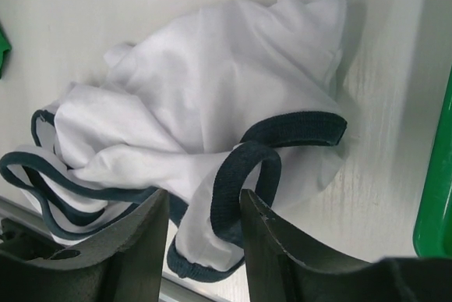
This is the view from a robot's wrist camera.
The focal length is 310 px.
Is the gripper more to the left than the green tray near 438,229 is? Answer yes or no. yes
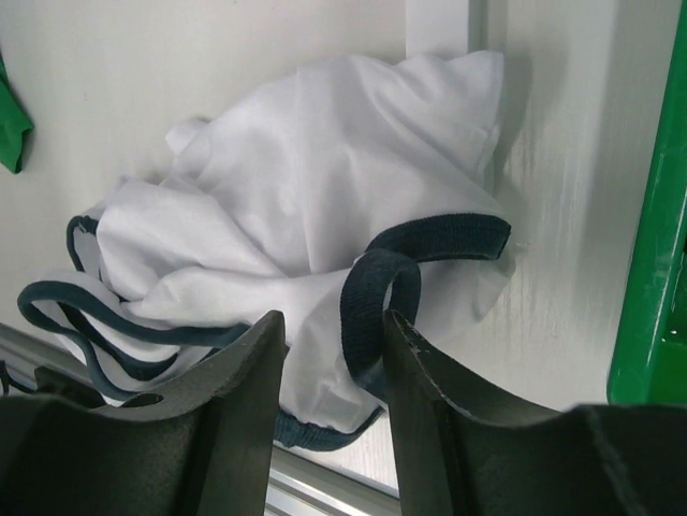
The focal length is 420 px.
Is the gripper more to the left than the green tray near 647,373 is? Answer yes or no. yes
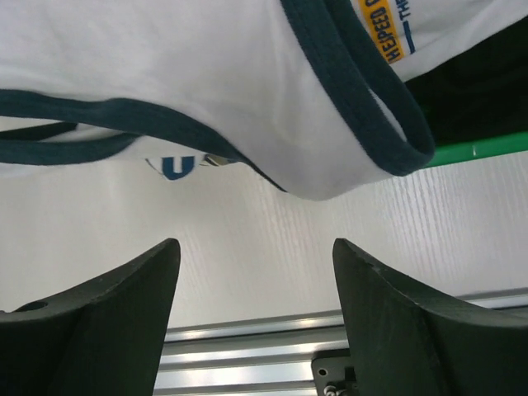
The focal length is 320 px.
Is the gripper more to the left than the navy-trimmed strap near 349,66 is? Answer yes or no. yes
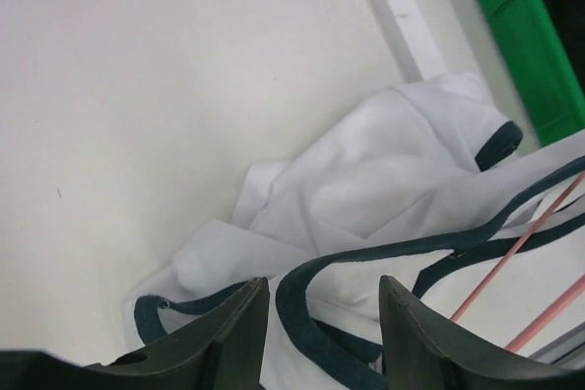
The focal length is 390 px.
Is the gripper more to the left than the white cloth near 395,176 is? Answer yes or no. yes
